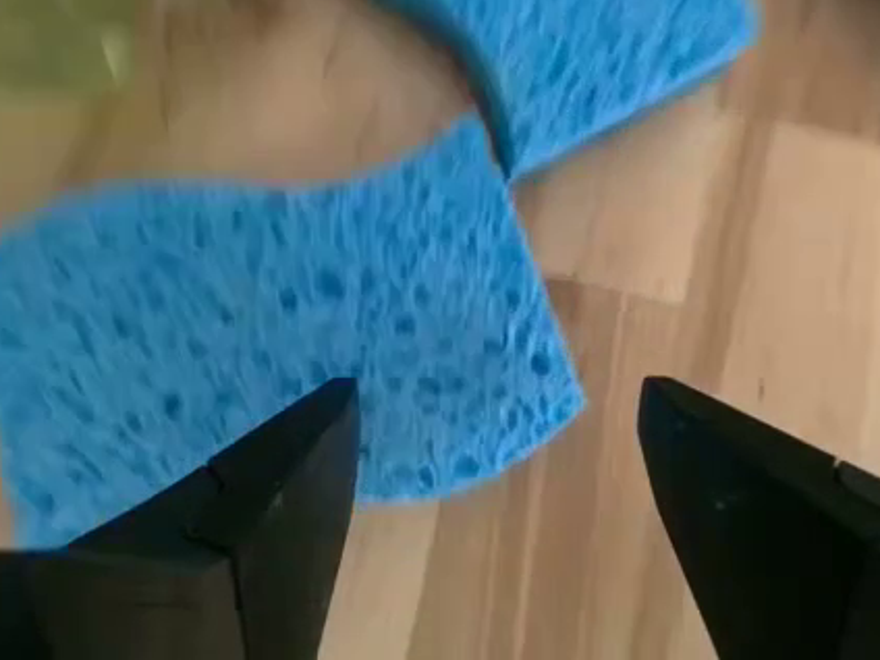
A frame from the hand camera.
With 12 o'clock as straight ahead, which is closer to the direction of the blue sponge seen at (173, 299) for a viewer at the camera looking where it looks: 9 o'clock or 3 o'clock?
9 o'clock
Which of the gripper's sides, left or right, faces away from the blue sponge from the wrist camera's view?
Right
